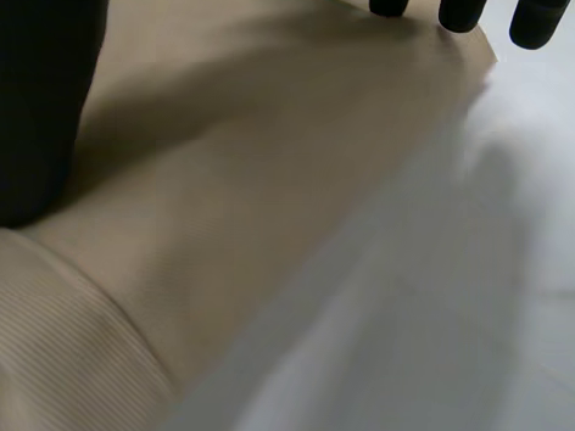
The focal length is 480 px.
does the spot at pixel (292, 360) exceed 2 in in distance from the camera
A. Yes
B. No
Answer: A
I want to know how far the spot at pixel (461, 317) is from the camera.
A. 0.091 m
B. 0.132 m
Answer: B
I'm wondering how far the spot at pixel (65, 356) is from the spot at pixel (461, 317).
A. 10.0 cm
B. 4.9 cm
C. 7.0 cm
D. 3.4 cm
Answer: A
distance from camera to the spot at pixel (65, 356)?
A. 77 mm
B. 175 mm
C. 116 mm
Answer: A
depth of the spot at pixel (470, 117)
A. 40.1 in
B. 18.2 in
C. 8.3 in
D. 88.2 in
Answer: C
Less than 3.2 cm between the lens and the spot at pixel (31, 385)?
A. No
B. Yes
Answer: A
